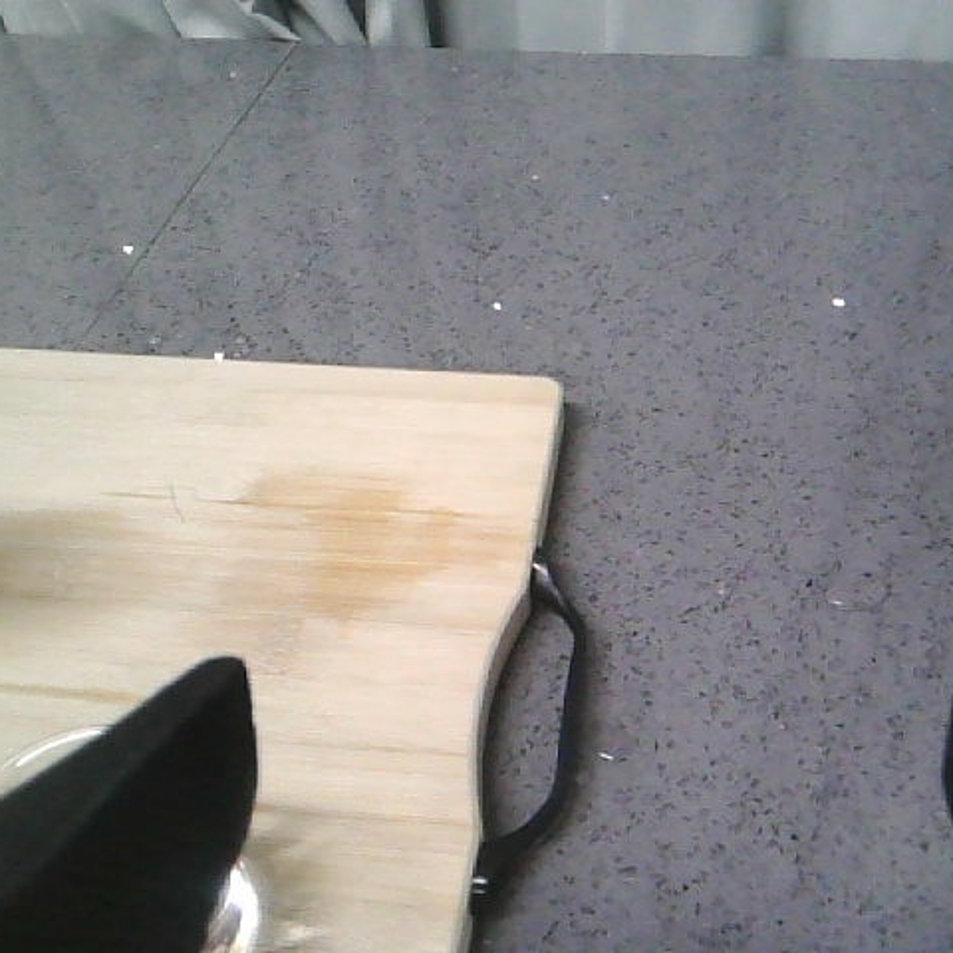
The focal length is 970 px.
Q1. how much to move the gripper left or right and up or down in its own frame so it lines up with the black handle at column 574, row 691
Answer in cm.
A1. 1.1 cm to the left, 10.0 cm down

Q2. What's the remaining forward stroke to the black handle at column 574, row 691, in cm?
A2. about 15.3 cm

